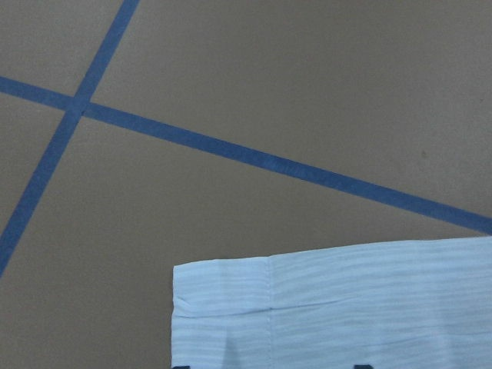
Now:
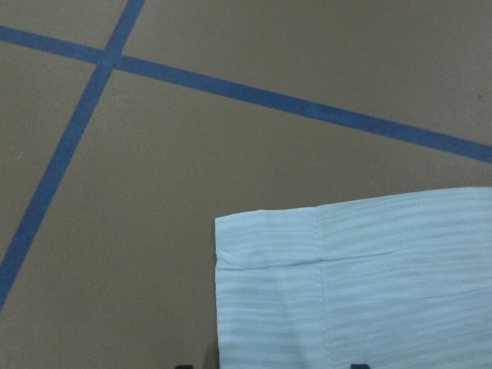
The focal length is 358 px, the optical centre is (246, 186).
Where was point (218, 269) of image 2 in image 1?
[175, 316]
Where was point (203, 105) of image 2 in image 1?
[167, 155]
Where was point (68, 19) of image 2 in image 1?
[40, 64]
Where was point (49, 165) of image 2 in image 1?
[15, 211]
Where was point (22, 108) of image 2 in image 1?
out of view
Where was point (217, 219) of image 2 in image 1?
[175, 267]
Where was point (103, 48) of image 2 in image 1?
[72, 95]
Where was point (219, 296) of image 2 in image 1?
[174, 342]
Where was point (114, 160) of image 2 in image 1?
[78, 207]
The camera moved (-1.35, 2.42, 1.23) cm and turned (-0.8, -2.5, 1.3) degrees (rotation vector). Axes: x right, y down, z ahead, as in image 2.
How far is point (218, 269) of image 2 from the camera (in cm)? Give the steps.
In image 1: (175, 316)
Lens distortion: small
With the camera's turn undone = (175, 316) rotated by (0.8, 2.5, -1.3) degrees = (194, 311)
Shift in y = 311 - 269 = 42 px
Pixels from centre = 311 - 186 = 125 px
Depth = (focal length · move down - pixels from centre · move ahead) / shift = (358 · 2.42 - 125 · 1.23) / 42 = (866.36 - 153.75) / 42 = 712.61 / 42 = 17.0 cm
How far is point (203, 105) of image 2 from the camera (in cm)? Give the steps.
In image 1: (167, 155)
Lens distortion: small
With the camera's turn undone = (167, 155) rotated by (0.8, 2.5, -1.3) degrees = (182, 152)
Shift in y = 152 - 105 = 47 px
Pixels from centre = 152 - 186 = -34 px
Depth = (focal length · move down - pixels from centre · move ahead) / shift = (358 · 2.42 - (-34) · 1.23) / 47 = (866.36 - (-41.82)) / 47 = 908.18 / 47 = 19.3 cm
